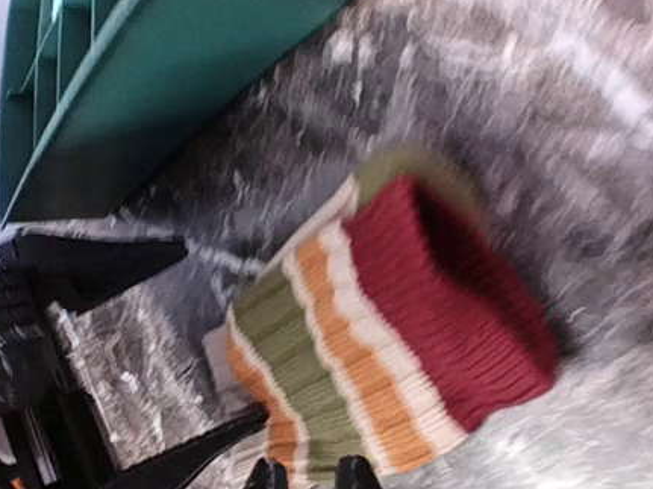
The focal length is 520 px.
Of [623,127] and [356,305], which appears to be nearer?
[623,127]

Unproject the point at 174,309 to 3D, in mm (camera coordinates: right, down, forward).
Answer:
(-87, 38, 290)

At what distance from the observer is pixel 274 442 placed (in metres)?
0.204

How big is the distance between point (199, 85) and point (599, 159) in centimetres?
16.1

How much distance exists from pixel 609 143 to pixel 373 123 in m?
0.086

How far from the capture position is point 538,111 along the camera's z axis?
0.451 ft

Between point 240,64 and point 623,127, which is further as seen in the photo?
point 240,64

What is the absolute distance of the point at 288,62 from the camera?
217 mm

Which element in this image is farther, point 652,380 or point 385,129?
point 385,129

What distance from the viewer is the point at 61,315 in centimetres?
47.8

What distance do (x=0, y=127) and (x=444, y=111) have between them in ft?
1.112

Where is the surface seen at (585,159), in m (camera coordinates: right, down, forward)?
(0.070, -0.023, 0.128)

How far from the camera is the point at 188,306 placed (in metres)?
0.277

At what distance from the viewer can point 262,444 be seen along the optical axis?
215 millimetres

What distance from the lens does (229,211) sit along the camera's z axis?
249mm

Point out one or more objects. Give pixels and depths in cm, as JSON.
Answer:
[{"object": "green compartment tray", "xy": [217, 6], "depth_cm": 16.3}]

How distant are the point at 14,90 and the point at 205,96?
0.770 feet

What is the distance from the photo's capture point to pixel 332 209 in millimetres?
183
